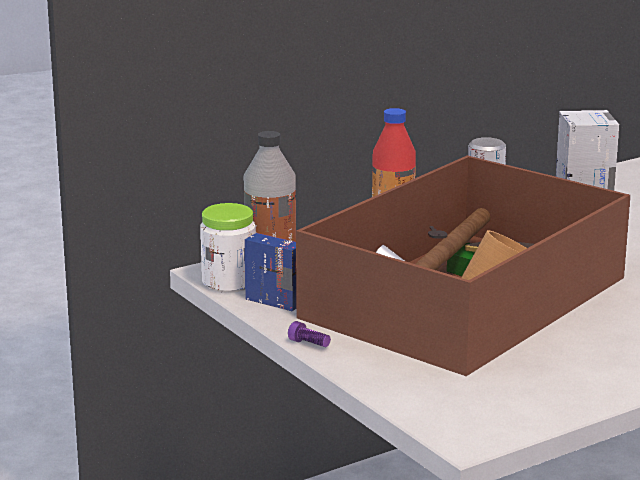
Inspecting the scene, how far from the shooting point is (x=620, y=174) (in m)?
2.475

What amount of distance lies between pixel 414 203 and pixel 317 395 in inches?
29.35

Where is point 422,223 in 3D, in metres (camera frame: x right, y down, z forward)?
(0.142, -0.023, 2.128)

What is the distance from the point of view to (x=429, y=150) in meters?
2.721

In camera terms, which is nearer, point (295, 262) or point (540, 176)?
point (295, 262)

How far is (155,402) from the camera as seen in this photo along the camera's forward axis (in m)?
2.563

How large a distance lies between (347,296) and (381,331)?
62 millimetres

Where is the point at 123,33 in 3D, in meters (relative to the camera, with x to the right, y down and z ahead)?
(-0.296, -0.311, 2.316)

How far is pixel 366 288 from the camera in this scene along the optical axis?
1866mm

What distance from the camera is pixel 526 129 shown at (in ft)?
9.301

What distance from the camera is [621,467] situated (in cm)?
284.2

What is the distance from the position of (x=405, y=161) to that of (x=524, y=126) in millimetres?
750

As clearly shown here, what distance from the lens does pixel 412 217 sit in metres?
2.104

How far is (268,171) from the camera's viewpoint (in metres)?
2.038

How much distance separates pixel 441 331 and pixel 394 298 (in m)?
0.073

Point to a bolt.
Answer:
[307,334]

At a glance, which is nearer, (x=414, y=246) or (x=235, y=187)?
(x=414, y=246)

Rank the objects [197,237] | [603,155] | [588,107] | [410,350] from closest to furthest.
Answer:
[410,350]
[603,155]
[197,237]
[588,107]

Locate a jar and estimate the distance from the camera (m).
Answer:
(225, 246), 2.003 m
